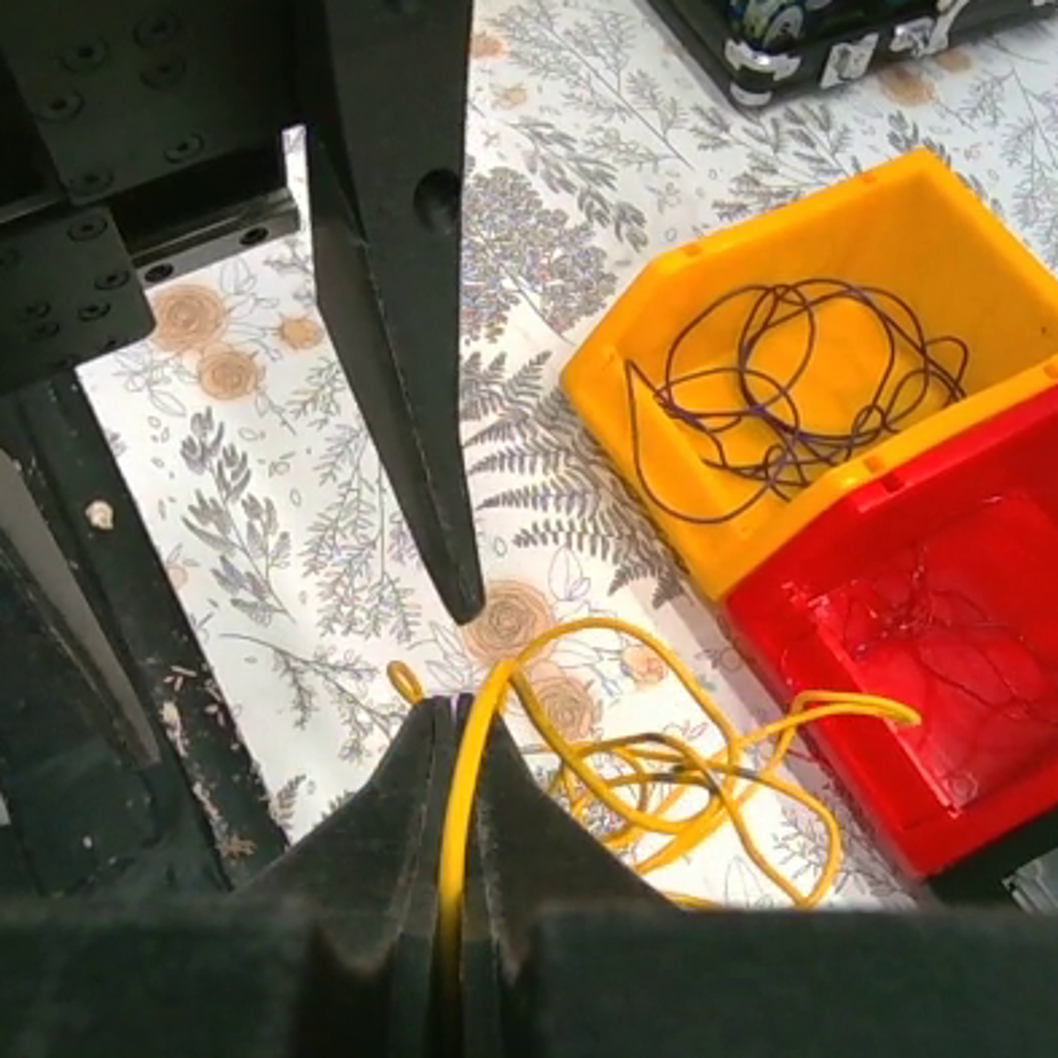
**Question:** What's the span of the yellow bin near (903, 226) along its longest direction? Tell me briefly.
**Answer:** Approximately 7.3in.

